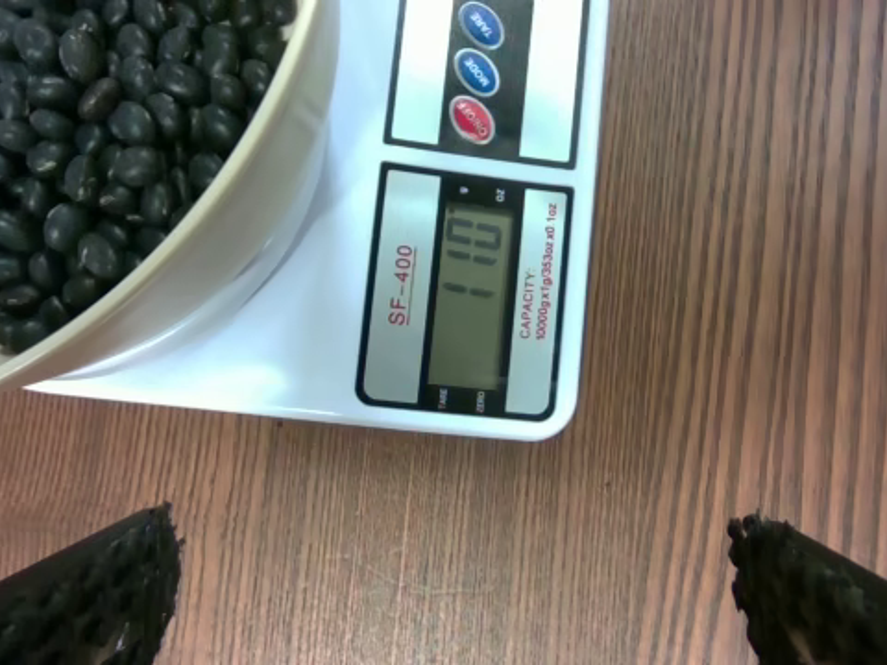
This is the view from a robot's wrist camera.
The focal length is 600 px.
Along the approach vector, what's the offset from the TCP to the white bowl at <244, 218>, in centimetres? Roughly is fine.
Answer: ~3 cm
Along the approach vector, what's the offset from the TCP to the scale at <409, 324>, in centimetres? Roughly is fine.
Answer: ~8 cm
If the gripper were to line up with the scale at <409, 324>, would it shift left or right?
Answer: left
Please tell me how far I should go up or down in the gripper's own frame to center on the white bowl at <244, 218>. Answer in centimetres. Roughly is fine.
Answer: up by 5 cm
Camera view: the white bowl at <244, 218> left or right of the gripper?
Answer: left
